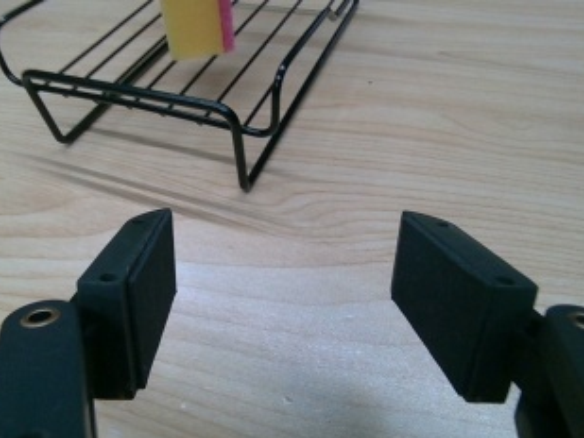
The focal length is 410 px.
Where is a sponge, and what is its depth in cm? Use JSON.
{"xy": [199, 33], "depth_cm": 18.6}
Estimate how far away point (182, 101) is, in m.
0.155
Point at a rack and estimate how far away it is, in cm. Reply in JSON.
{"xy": [133, 89], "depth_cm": 16.2}
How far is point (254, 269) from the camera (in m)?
0.159
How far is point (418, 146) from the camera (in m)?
0.194
